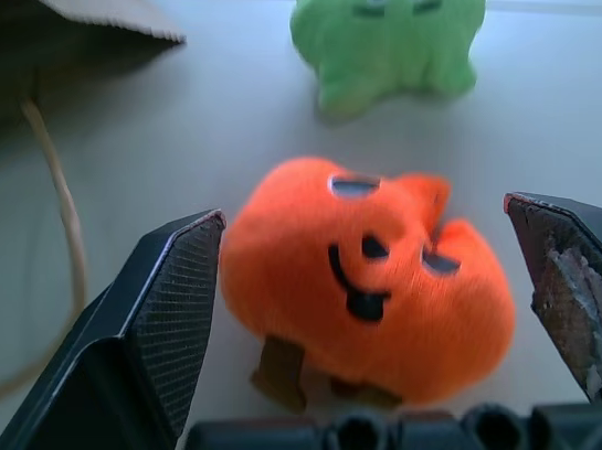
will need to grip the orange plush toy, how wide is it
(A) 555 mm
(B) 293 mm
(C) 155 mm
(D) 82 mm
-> D
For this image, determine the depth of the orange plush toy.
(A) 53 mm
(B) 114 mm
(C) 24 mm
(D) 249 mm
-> B
